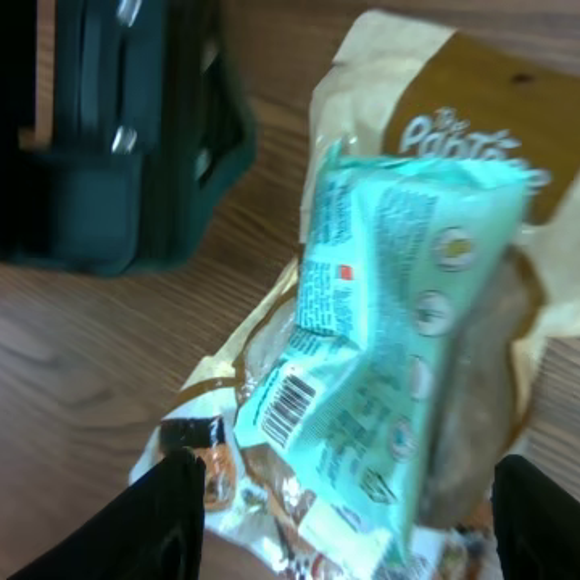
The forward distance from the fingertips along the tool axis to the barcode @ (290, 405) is 8.0 cm.
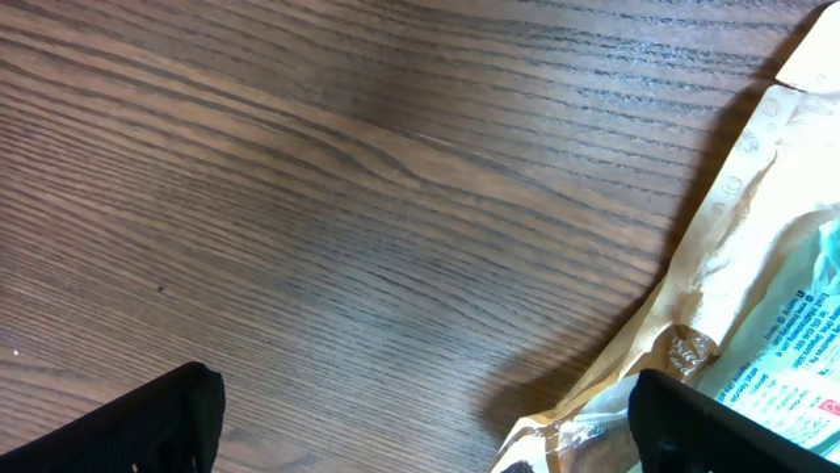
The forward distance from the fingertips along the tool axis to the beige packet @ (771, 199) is 4.9 cm.
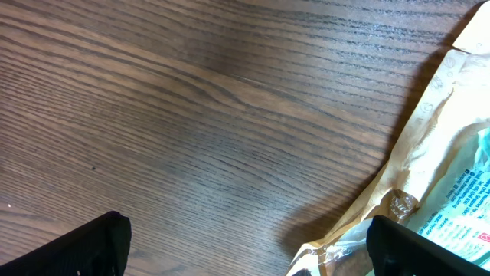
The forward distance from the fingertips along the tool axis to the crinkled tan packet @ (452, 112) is 5.9 cm.
